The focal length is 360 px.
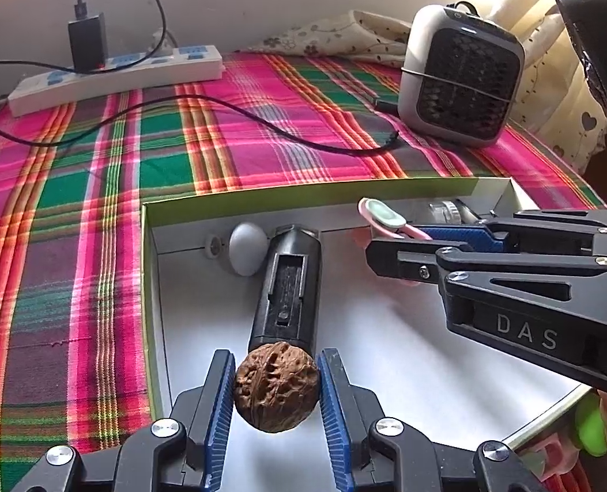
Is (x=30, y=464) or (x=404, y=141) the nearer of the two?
(x=30, y=464)

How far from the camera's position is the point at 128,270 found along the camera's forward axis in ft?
0.54

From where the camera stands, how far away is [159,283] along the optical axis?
160 millimetres

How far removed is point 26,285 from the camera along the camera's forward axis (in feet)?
0.48

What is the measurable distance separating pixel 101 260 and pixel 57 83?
0.898ft

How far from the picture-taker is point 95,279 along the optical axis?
0.519 feet

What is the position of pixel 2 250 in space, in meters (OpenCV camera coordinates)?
(-0.181, -0.001, 0.159)

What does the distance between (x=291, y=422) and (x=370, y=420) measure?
3.1cm

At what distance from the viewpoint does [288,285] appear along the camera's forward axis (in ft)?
0.48

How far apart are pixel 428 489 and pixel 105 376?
0.13 meters

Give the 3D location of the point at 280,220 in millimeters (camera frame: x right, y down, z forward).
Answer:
(-12, -13, 182)

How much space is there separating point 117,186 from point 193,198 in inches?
3.49

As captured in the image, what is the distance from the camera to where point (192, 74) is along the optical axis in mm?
345

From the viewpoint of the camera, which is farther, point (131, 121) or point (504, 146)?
point (504, 146)

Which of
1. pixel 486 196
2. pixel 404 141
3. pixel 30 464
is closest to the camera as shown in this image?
pixel 30 464

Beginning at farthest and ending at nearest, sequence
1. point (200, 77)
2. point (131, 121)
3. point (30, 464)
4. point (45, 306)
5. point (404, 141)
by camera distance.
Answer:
point (200, 77), point (404, 141), point (131, 121), point (45, 306), point (30, 464)

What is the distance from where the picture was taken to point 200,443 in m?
0.07

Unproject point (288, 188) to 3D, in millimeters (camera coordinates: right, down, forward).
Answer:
(-7, -28, 172)

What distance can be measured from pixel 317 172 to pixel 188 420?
19.6 centimetres

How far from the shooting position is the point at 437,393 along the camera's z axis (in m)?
0.14

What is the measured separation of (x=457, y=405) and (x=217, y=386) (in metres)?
0.11

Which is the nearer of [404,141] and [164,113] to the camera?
[164,113]

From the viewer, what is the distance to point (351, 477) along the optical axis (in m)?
0.07
